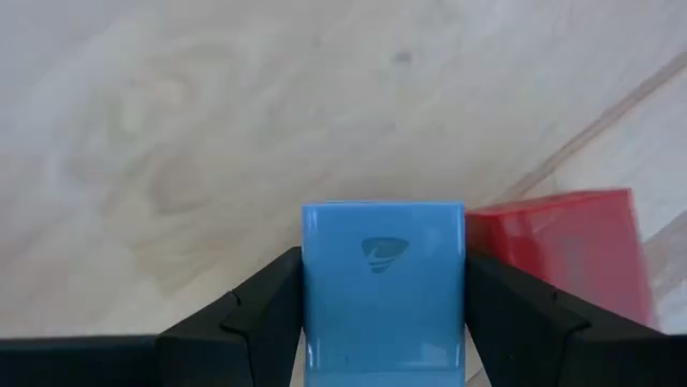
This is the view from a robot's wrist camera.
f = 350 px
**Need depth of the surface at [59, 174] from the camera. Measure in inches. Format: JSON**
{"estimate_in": 5.2}

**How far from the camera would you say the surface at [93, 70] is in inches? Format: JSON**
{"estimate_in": 5.2}

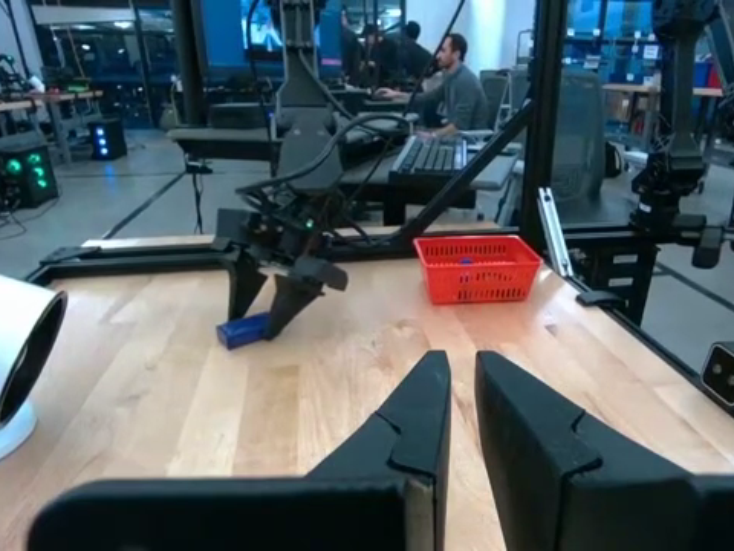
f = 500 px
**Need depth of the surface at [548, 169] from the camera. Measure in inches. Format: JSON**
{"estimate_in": 29.0}

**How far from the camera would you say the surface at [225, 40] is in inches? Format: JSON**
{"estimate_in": 42.4}

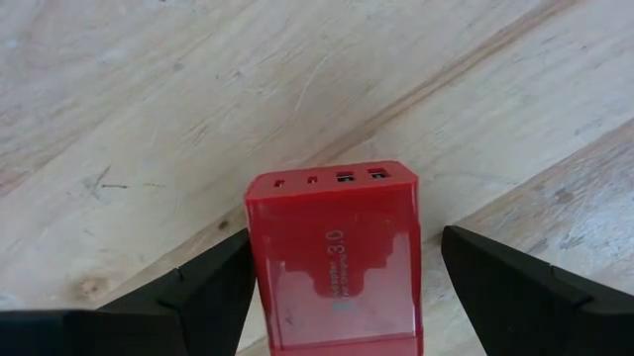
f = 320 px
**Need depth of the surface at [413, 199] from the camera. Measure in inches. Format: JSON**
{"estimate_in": 3.2}

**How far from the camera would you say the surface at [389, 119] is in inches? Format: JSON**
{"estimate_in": 4.0}

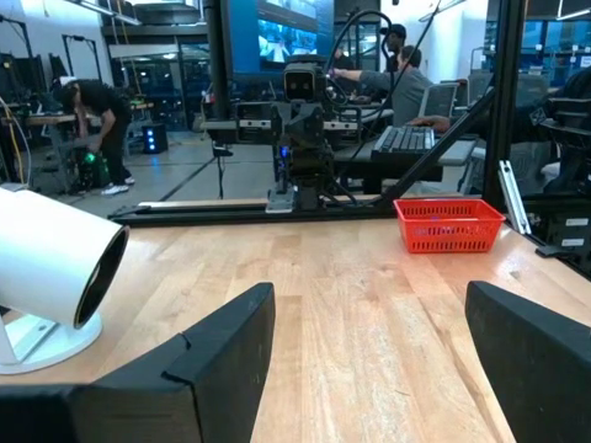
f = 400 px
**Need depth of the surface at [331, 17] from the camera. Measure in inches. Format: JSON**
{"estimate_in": 60.9}

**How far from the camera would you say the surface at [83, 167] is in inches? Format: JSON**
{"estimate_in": 152.0}

